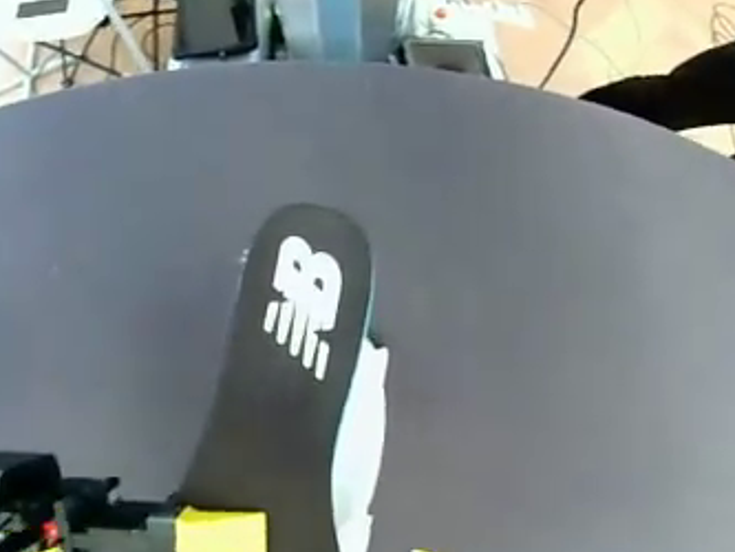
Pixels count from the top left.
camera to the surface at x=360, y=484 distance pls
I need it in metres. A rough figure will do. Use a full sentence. The picture puts the surface at x=360, y=484 at a depth of 0.32 m.
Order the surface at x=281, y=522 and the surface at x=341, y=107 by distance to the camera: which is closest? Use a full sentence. In the comparison between the surface at x=281, y=522 and the surface at x=341, y=107, the closer to the camera is the surface at x=281, y=522.
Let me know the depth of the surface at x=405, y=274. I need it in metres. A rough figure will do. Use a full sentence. The surface at x=405, y=274 appears at a camera distance of 0.45 m.
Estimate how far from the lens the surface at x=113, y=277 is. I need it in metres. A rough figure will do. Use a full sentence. Measured from the camera, the surface at x=113, y=277 is 0.43 m away.
